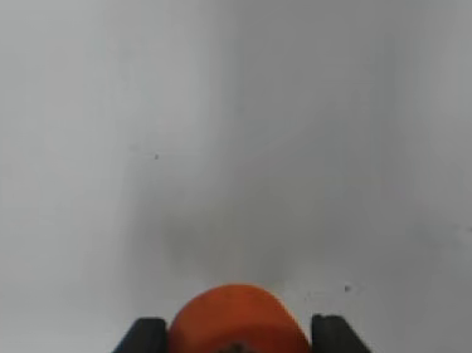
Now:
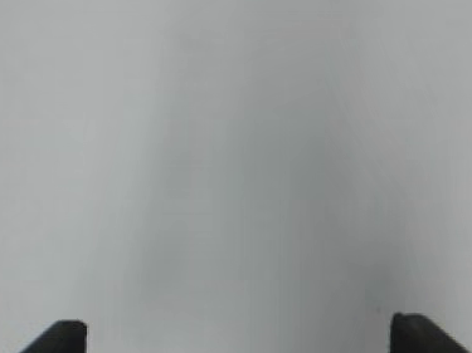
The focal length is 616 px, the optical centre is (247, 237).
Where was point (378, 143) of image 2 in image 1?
out of view
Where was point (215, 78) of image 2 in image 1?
out of view
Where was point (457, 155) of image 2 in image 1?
out of view
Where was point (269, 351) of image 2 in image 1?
[373, 36]
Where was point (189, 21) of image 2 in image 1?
out of view
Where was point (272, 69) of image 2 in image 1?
out of view
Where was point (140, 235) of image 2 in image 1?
out of view
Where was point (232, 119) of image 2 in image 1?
out of view
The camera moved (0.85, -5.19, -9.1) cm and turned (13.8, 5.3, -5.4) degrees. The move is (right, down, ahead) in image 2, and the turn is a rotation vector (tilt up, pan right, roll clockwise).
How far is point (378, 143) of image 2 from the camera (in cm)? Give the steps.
Same point in image 1: out of view, so can't triangulate
Depth by eye ≈ 24.8 cm
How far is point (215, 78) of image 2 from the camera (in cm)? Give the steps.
Same point in image 1: out of view, so can't triangulate
Depth by eye ≈ 24.8 cm
